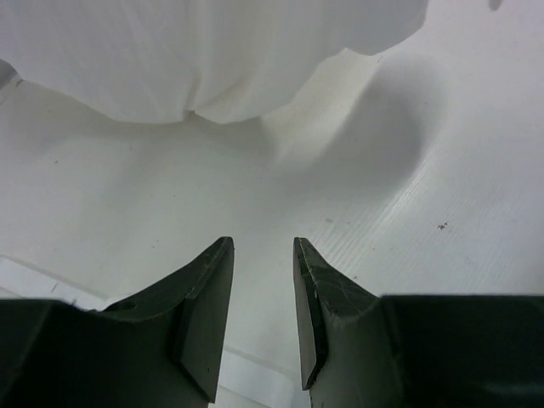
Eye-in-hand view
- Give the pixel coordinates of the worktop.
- [442, 170]
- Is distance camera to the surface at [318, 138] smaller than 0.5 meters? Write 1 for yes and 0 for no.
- 1
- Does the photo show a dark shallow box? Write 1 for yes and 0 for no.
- 0
